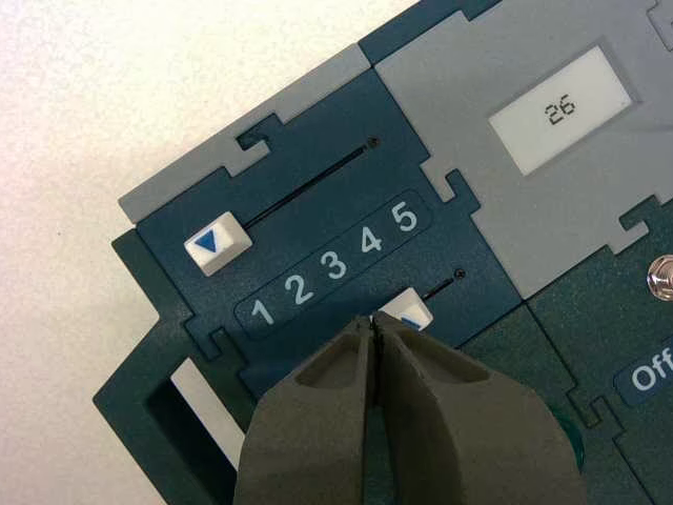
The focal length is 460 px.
[request] How wide does the hand have to open to take the small white squarish bottom slider near [217, 244]?
[reply] 1.9 centimetres
[request] Estimate the distance from the camera to the small white squarish bottom slider near [217, 244].
[reply] 14.3 centimetres
